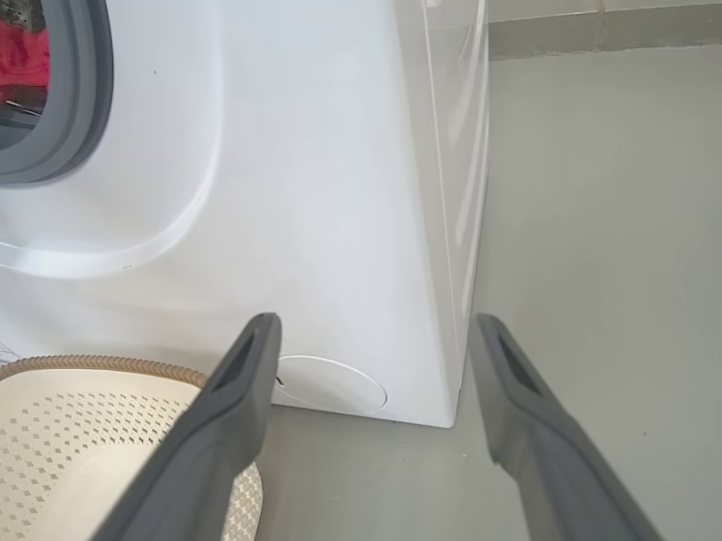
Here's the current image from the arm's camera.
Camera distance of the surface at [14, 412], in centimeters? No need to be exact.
43
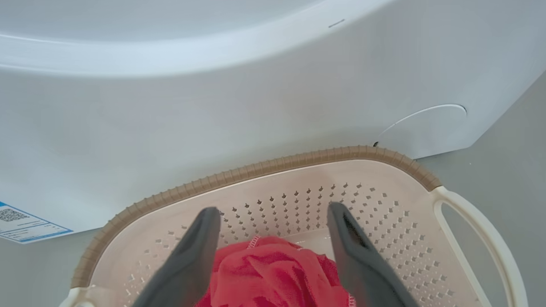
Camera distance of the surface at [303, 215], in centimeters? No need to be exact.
27
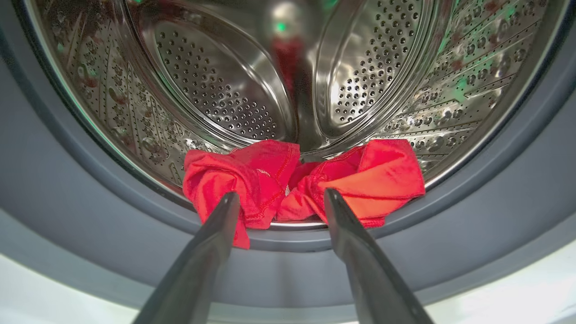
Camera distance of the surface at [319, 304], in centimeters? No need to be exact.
14
